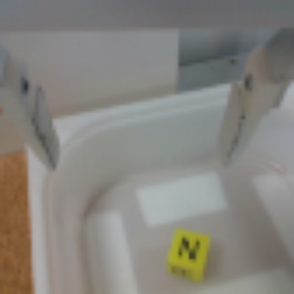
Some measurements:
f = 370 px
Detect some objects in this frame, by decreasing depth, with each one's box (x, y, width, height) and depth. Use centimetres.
1. white plastic bin: [28, 88, 266, 206]; 43.7 cm
2. yellow letter cube: [168, 228, 42, 52]; 34.2 cm

